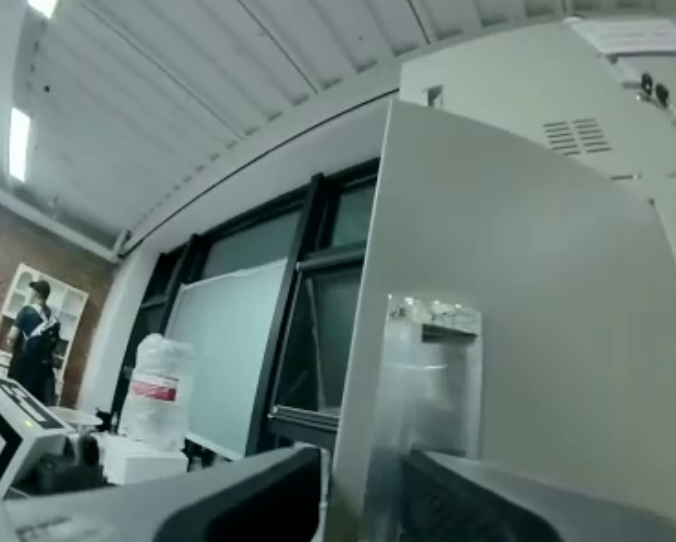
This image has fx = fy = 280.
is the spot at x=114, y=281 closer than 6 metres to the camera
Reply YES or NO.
YES
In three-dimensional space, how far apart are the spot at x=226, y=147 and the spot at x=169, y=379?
1.86 metres
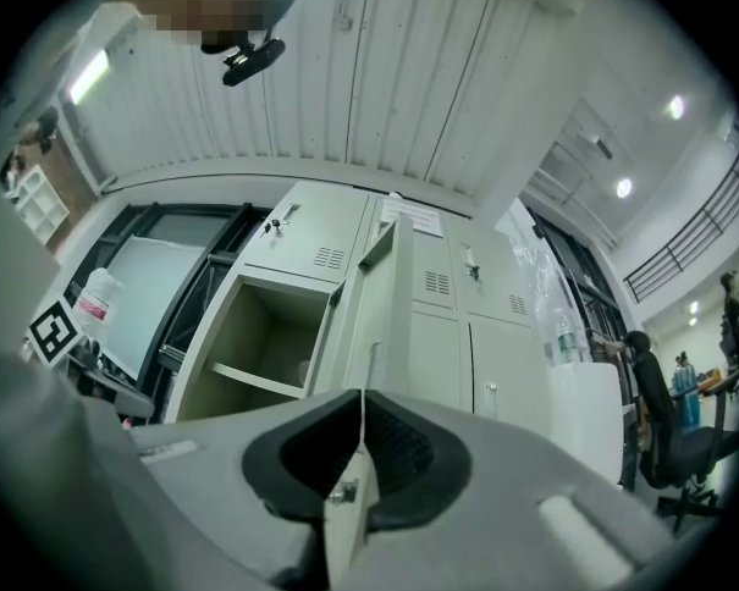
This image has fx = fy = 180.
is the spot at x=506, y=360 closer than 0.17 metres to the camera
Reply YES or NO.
NO
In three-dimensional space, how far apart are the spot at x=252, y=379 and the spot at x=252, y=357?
0.28 metres
